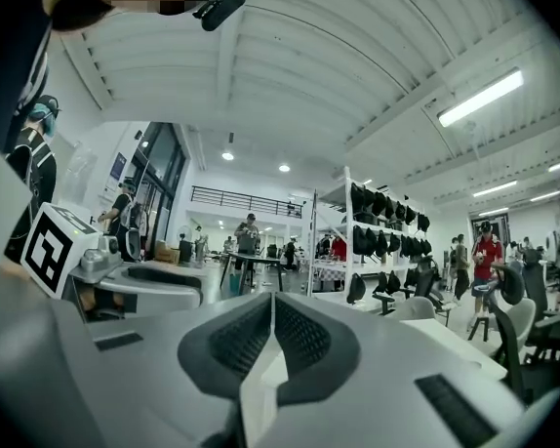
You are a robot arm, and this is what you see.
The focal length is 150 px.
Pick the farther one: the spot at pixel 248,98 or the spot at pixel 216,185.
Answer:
the spot at pixel 216,185
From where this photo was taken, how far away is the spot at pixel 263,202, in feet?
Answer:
22.1 feet
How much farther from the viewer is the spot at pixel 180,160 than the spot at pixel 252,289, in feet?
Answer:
6.9 feet
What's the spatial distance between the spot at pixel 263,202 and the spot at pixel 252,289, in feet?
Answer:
14.6 feet
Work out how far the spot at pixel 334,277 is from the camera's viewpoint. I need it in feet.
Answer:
9.1 feet
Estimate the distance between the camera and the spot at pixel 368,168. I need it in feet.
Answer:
8.4 feet
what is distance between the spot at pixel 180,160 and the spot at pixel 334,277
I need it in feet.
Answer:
22.6 feet
